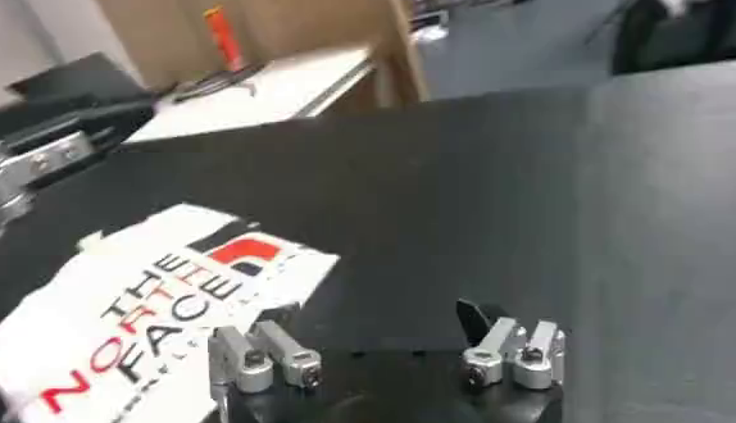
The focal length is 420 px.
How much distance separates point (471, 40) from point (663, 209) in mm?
4219

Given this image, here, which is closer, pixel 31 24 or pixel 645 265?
pixel 645 265

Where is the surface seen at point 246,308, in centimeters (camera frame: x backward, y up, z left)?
(-34.1, -7.9, 10.0)

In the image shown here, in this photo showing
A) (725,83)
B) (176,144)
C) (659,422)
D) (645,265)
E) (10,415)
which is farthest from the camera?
(176,144)

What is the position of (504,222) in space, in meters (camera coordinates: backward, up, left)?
(-0.340, -0.009, -0.110)

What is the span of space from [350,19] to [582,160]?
123.1 cm

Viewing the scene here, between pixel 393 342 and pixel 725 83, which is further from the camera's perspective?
pixel 725 83

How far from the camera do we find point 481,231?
13.34 inches

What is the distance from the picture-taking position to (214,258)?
0.422 meters

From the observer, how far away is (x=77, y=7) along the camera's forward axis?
2.113 metres

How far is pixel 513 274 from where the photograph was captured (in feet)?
0.944

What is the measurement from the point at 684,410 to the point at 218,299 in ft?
1.056

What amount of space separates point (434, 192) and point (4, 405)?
40.3 centimetres

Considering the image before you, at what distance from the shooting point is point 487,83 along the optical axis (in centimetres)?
304.1

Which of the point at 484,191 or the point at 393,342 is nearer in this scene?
the point at 393,342

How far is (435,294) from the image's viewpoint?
29.6 cm

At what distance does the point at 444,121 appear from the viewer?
21.51 inches

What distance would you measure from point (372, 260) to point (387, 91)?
40.07 inches

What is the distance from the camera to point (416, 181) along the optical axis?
1.440 feet

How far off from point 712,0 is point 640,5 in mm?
226

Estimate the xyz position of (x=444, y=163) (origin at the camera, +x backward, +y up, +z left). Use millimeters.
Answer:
(-453, 52, -82)

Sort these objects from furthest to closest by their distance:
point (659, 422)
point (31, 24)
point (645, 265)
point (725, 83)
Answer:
point (31, 24) > point (725, 83) > point (645, 265) > point (659, 422)

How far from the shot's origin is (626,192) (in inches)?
12.67
